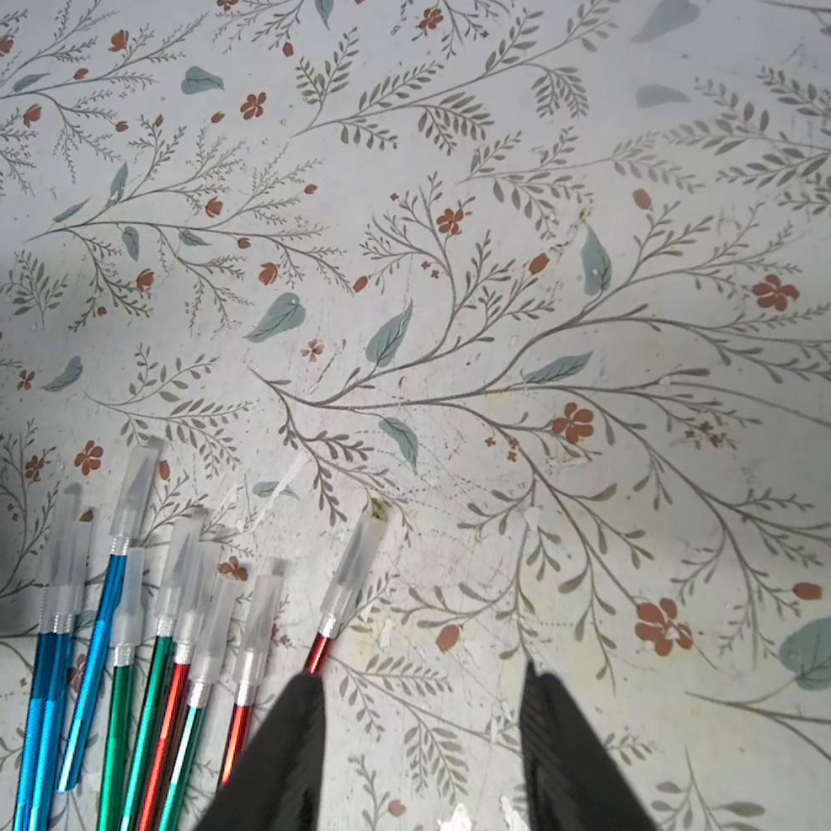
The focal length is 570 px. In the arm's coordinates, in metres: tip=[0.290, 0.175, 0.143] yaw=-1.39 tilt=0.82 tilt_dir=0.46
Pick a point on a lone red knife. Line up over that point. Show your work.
Lone red knife: pixel (319, 653)
Spot straight below the gripper: (526, 636)
Gap right in the picture ≈ -0.083 m
Gap up in the picture ≈ -0.008 m
Picture right, in the arm's axes = (cos(yaw), sin(yaw)) = (cos(-1.39), sin(-1.39)) = (0.180, -0.984)
Picture up, in the arm's axes = (-sin(yaw), cos(yaw)) = (0.984, 0.180)
Move = gap right × picture right + gap up × picture up = -0.083 × (0.180, -0.984) + (-0.008) × (0.984, 0.180) = (-0.023, 0.080) m
New position = tip + move = (0.290, 0.175) + (-0.023, 0.080) = (0.267, 0.255) m
Distance to move = √((-0.023)² + 0.080²) = 0.083 m
Lined up before the move (within 0.02 m)? 0.083 ≥ 0.02, so no
